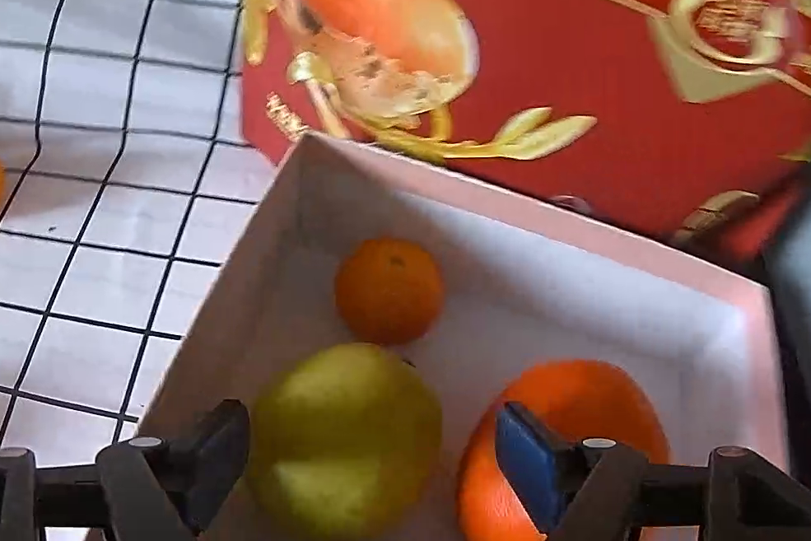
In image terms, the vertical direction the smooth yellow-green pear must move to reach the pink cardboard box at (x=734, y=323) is up.
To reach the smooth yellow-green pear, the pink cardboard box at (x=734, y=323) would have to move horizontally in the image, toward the left.
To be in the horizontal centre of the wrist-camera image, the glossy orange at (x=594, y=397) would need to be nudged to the left.
